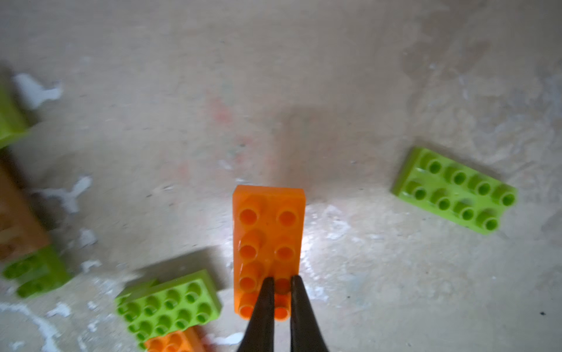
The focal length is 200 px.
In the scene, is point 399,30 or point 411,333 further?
point 411,333

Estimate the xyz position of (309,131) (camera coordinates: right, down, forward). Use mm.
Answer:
(19, -25, 126)

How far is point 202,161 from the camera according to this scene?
133 millimetres

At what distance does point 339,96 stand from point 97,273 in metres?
0.22

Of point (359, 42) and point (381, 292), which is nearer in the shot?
point (359, 42)

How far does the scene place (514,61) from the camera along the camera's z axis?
0.11 metres

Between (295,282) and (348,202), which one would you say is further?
(348,202)

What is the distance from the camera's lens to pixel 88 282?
6.28 inches

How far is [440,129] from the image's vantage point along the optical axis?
12.2cm

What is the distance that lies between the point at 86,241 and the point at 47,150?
0.218 feet

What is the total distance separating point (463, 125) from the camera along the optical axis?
4.77 inches

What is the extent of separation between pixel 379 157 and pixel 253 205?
0.09 m

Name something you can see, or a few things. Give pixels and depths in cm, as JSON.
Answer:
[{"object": "lime brick", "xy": [456, 190], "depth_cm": 12.1}, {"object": "orange lego brick", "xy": [267, 231], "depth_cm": 8.7}]

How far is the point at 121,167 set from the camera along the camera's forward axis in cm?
13.7

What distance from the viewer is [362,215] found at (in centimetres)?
13.6

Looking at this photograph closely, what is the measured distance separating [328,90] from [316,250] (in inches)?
4.01

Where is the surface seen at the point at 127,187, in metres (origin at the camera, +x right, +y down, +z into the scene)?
(-0.108, 0.009, 0.140)

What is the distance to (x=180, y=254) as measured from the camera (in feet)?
0.49
